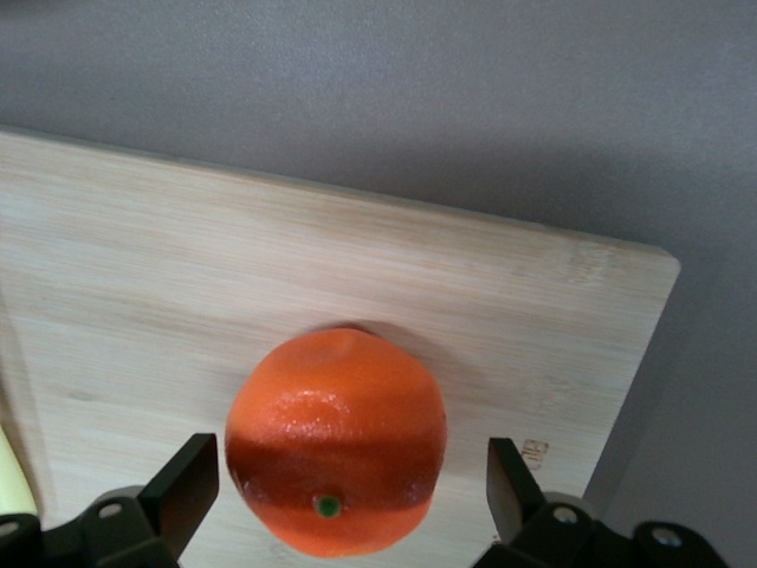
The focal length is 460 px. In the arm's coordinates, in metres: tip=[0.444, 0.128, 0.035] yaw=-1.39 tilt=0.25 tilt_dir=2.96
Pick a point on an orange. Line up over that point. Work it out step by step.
Orange: at (338, 441)
Going straight down, the gripper lands at: (353, 462)
Error right in the picture ≈ 0.001 m
Error up in the picture ≈ 0.027 m
Picture right, in the arm's axes = (cos(yaw), sin(yaw)) = (cos(-1.39), sin(-1.39)) = (0.180, -0.984)
Picture up, in the arm's axes = (-sin(yaw), cos(yaw)) = (0.984, 0.180)
Move = error right × picture right + error up × picture up = 0.001 × (0.180, -0.984) + 0.027 × (0.984, 0.180) = (0.027, 0.004) m
Target = tip + move = (0.444, 0.128) + (0.027, 0.004) = (0.471, 0.132) m
Length of the move = √(0.027² + 0.004²) = 0.027 m
Lined up already (within 0.02 m)? 0.027 ≥ 0.02, so no
